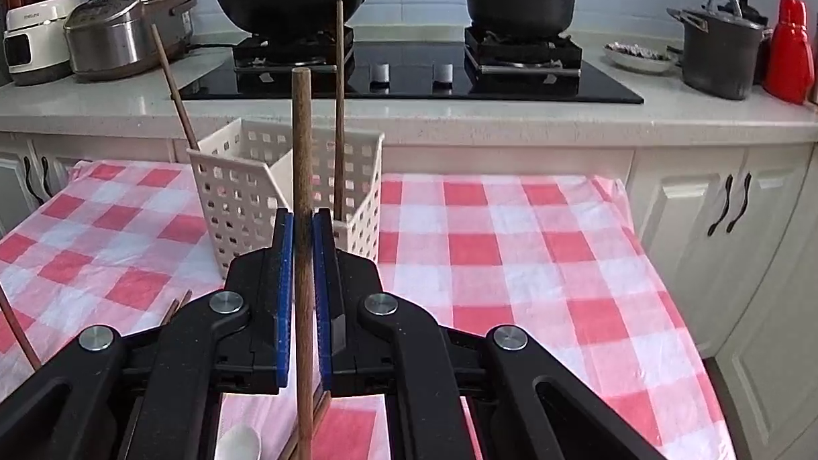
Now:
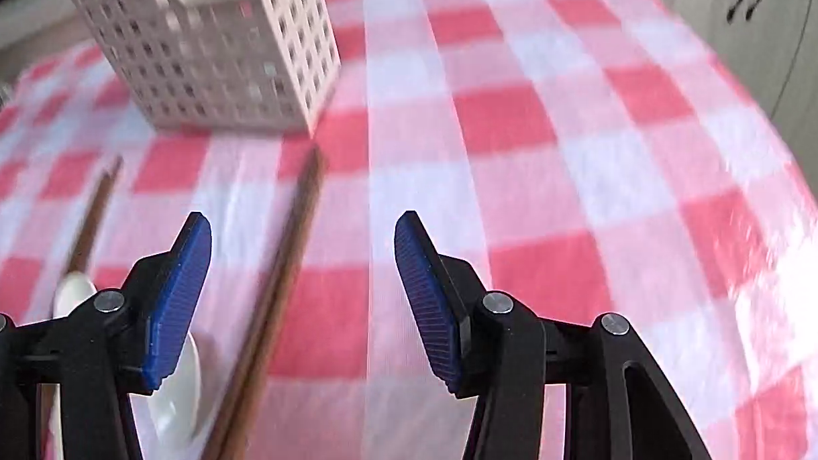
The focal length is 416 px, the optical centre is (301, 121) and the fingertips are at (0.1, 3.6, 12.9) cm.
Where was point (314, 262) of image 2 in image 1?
[339, 404]
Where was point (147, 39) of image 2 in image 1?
[247, 224]
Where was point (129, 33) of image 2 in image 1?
[234, 214]
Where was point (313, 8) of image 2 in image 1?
[371, 229]
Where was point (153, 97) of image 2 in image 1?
[233, 258]
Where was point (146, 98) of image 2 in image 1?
[227, 256]
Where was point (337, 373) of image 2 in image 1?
out of view
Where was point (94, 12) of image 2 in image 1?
[212, 188]
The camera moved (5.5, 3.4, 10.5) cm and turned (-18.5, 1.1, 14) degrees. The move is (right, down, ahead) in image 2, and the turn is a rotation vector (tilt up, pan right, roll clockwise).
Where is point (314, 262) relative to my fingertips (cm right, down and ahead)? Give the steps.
Match in image 1: (339, 404)
Lens distortion: too large to triangulate
Estimated depth ≈ 19.7 cm
Right of the camera ≈ 0.7 cm
Down from the camera ≈ 7.0 cm
Offset = (right, down, depth) − fingertips = (0.7, 7.0, 19.7) − (0.1, 3.6, 12.9) = (0.6, 3.4, 6.8) cm
If I closed now, would that point be between the fingertips? no
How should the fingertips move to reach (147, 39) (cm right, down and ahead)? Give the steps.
Match in image 1: (247, 224)
Lens distortion: too large to triangulate
Estimated depth ≈ 24.7 cm
Right of the camera ≈ -9.8 cm
Down from the camera ≈ -5.2 cm
Offset = (right, down, depth) − fingertips = (-9.8, -5.2, 24.7) − (0.1, 3.6, 12.9) = (-9.9, -8.8, 11.8) cm
If I closed now, would that point be between the fingertips? no
